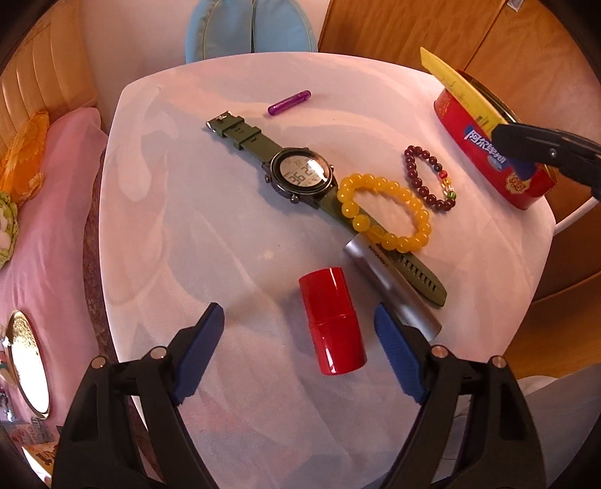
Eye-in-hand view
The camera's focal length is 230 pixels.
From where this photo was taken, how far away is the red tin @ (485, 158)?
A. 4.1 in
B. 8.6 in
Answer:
B
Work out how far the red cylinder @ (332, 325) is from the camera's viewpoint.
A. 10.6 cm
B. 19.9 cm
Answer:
A
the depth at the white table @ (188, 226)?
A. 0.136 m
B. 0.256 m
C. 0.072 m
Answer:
A
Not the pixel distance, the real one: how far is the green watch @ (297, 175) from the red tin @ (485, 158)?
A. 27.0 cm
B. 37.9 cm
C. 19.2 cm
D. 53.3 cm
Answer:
A
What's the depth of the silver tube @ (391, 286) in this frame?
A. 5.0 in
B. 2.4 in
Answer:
A
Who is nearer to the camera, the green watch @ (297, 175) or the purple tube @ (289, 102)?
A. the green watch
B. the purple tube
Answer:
A
